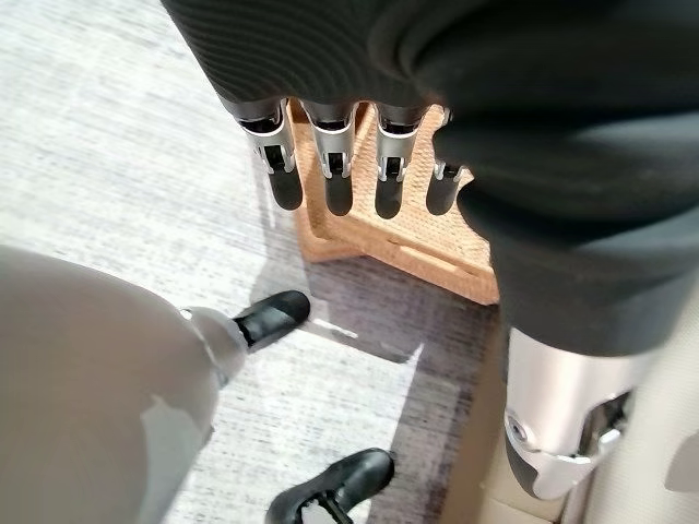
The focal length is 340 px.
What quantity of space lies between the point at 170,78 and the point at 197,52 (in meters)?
0.648

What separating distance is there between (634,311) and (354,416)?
54.5cm

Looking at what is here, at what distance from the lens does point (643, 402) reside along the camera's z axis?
1.114ft

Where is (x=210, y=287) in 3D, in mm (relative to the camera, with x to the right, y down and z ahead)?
(-234, 8, 547)

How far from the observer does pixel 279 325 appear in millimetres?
533

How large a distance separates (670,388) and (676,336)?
5.2 centimetres

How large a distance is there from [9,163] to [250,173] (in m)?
0.354

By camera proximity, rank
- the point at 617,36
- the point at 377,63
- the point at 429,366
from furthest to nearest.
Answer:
the point at 429,366
the point at 377,63
the point at 617,36

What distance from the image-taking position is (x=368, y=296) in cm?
60.1

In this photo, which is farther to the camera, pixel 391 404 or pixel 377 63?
pixel 391 404

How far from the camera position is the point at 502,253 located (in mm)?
73

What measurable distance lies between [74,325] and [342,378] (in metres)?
0.435

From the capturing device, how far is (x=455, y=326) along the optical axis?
627 millimetres

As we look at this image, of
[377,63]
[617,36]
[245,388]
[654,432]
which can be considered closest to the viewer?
[617,36]

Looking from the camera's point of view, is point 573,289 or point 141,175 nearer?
point 573,289

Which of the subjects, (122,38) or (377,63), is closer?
(377,63)

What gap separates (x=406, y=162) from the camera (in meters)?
0.161

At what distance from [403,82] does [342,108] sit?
56 millimetres

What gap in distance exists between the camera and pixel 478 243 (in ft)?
1.668

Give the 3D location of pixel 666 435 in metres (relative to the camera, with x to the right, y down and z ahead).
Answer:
(0.292, 0.144, 0.320)

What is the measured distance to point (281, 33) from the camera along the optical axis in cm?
6.5

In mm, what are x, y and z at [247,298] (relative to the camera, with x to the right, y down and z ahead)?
(-178, 27, 557)

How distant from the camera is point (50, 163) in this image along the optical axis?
1.730 feet
